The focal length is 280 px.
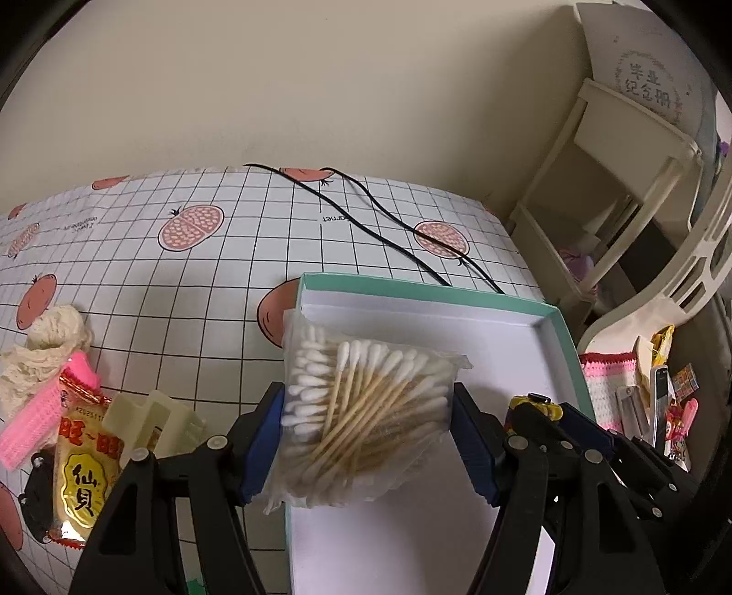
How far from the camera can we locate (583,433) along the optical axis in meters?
0.122

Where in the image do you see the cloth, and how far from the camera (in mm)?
[183, 292], 181 mm

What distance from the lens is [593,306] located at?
30.0 centimetres

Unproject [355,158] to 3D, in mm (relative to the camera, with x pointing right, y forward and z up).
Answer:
(-13, 345, 216)

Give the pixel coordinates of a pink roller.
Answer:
(34, 435)

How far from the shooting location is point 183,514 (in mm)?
101

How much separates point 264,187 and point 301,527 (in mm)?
310

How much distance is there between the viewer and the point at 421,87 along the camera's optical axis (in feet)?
0.873

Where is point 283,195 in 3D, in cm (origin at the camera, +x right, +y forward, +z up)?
(-8.7, 27.3, 12.8)

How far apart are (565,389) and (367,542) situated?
20.3cm

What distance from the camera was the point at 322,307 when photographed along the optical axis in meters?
0.194

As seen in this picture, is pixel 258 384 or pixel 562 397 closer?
pixel 258 384

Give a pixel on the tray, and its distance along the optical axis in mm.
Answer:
[567, 348], 205 mm

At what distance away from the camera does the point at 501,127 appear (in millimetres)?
310

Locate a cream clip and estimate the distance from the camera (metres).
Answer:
[150,421], 0.110 metres

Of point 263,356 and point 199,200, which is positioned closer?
point 263,356

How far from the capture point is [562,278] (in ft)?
1.057

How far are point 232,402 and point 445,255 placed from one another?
0.235 metres

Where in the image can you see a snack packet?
(85, 467)

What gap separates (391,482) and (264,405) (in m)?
0.058

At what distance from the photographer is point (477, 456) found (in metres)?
0.076

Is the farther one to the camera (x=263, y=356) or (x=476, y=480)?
(x=263, y=356)
